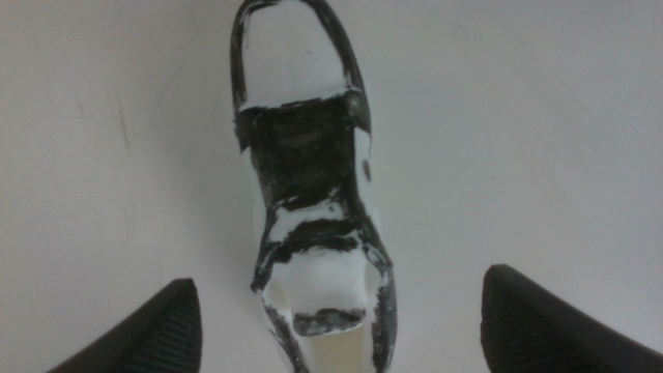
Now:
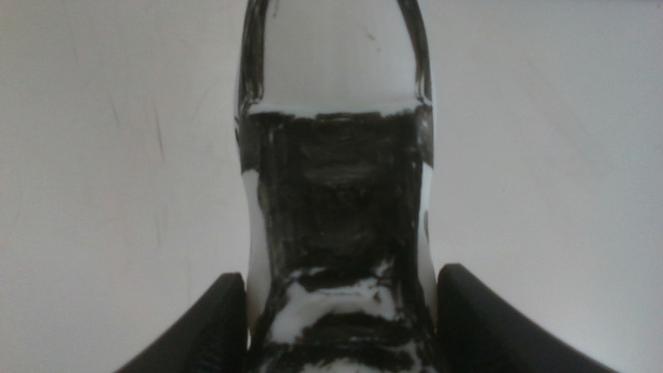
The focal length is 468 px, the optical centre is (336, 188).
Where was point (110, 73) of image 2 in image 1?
[72, 63]
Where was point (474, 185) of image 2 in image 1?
[461, 174]
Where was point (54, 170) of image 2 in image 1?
[23, 164]
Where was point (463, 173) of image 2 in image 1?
[448, 161]
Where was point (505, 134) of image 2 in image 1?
[494, 116]
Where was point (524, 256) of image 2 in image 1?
[519, 251]
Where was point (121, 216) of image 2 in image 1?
[89, 210]
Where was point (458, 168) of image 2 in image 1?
[442, 155]
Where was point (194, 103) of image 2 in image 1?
[157, 92]
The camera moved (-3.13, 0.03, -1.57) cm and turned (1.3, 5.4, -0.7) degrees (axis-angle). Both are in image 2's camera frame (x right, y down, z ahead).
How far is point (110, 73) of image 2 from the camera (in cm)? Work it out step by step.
In image 1: (72, 63)
Lens distortion: small
Corrected for the turn = (72, 63) rotated by (-1.3, -5.4, 0.7) degrees = (14, 63)
Parallax in x = 14 - 110 = -96 px
Pixels from centre = 14 - 336 = -322 px
Depth = (focal length * move right - pixels from centre * move ahead) / parallax = (468 * (-3.13) - (-322) * (-1.57)) / (-96) = (-1464.84 - 505.54) / (-96) = -1970.38 / (-96) = 20.5 cm
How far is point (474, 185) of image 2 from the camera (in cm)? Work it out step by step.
In image 1: (461, 174)
Lens distortion: small
Corrected for the turn = (461, 174) rotated by (-1.3, -5.4, 0.7) degrees = (415, 186)
Parallax in x = 415 - 474 = -59 px
Pixels from centre = 415 - 336 = 79 px
Depth = (focal length * move right - pixels from centre * move ahead) / parallax = (468 * (-3.13) - 79 * (-1.57)) / (-59) = (-1464.84 - (-124.03)) / (-59) = -1340.81 / (-59) = 22.7 cm
